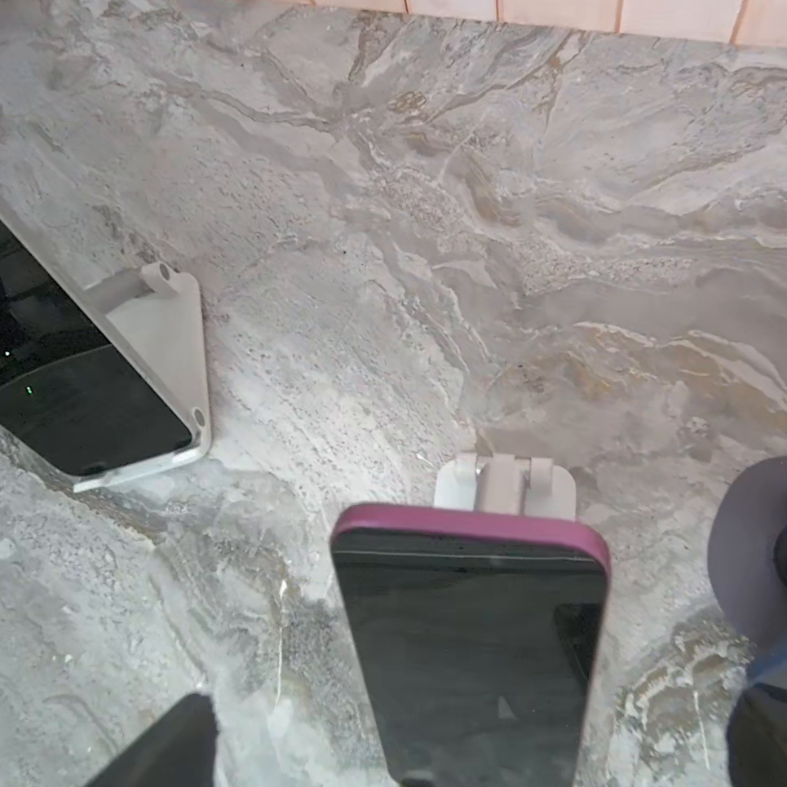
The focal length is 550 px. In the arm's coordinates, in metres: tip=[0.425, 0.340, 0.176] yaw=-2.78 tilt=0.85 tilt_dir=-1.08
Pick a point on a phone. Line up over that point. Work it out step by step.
Phone: at (472, 594)
Going straight down, the gripper lands at: (499, 688)
Offset right in the image ≈ -0.004 m
Offset up in the image ≈ 0.023 m
Image right, in the arm's axes = (cos(yaw), sin(yaw)) = (cos(-2.78), sin(-2.78)) = (-0.935, -0.354)
Image up, in the arm's axes = (-sin(yaw), cos(yaw)) = (0.354, -0.935)
Move = offset right * image right + offset up * image up = -0.004 * (-0.935, -0.354) + 0.023 * (0.354, -0.935) = (0.012, -0.020) m
Goal = tip + move = (0.425, 0.340) + (0.012, -0.020) = (0.437, 0.320) m
Distance to move = sqrt(0.012^2 + (-0.020)^2) = 0.023 m
Lined up before the move (within 0.02 m)? 0.023 >= 0.02, so no
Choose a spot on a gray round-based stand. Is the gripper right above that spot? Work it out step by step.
Gray round-based stand: at (766, 506)
Going straight down, the gripper lands at: (499, 688)
Offset right in the image ≈ 0.115 m
Offset up in the image ≈ 0.063 m
Image right, in the arm's axes = (cos(yaw), sin(yaw)) = (cos(-2.78), sin(-2.78)) = (-0.935, -0.354)
Image up, in the arm's axes = (-sin(yaw), cos(yaw)) = (0.354, -0.935)
Move = offset right * image right + offset up * image up = 0.115 * (-0.935, -0.354) + 0.063 * (0.354, -0.935) = (-0.085, -0.100) m
Goal = tip + move = (0.425, 0.340) + (-0.085, -0.100) = (0.340, 0.240) m
Distance to move = sqrt((-0.085)^2 + (-0.100)^2) = 0.131 m
Lined up (within 0.02 m)? 0.131 >= 0.02, so no
